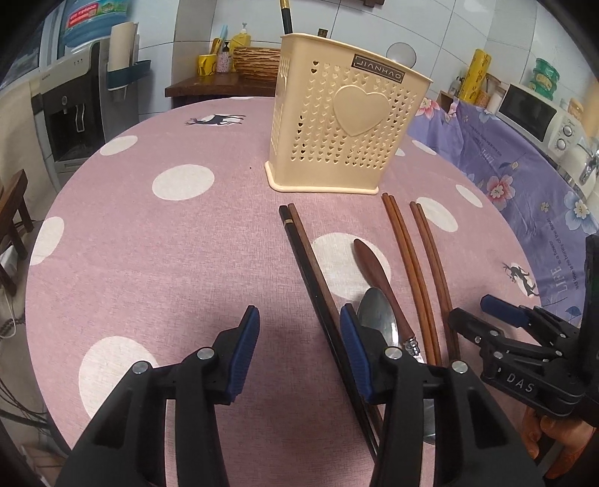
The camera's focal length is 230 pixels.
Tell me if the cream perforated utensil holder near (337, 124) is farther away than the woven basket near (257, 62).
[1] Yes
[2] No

[2]

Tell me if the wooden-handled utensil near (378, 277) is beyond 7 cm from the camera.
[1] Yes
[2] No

[1]

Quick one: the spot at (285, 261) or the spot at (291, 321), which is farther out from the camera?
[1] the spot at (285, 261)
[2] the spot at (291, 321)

[1]

